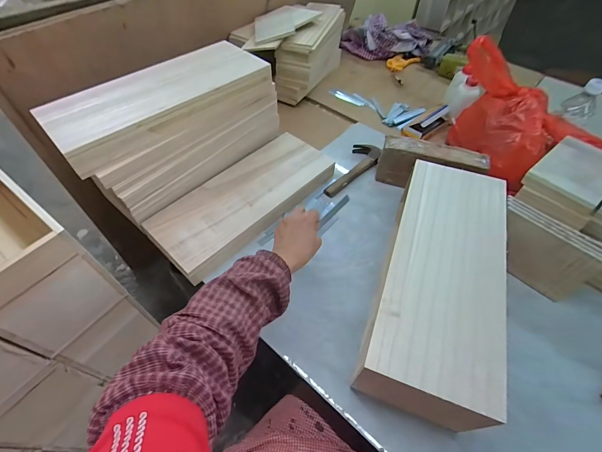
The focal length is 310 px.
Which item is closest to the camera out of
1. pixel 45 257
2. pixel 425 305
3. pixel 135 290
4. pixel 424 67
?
pixel 45 257

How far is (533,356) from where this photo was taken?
1.608 ft

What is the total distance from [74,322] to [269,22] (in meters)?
0.861

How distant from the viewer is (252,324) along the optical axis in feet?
1.169

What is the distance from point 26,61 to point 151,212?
1.195 ft

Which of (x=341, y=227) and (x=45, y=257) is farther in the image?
(x=341, y=227)

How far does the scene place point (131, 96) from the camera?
541mm

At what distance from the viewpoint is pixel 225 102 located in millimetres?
586

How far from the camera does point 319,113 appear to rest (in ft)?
2.946

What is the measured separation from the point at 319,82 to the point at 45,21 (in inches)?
26.21

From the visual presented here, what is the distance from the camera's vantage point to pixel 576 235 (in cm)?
50.6

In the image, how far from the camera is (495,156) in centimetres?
65.1

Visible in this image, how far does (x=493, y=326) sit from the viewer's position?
0.395 metres

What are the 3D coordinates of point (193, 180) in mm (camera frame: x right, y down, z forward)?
(-222, -92, 629)

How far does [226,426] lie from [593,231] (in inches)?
44.12

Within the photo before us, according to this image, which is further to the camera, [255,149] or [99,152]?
[255,149]

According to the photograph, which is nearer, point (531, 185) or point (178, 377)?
point (178, 377)

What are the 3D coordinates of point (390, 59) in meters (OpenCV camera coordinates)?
(0.289, -0.542, 1.043)

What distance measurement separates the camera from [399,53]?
41.72 inches

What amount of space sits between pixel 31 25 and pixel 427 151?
30.86 inches

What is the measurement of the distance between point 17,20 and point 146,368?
67.5cm

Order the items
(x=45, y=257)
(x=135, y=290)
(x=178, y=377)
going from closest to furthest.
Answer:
(x=178, y=377)
(x=45, y=257)
(x=135, y=290)

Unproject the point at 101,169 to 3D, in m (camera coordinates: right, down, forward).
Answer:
(-0.322, -0.090, 0.489)
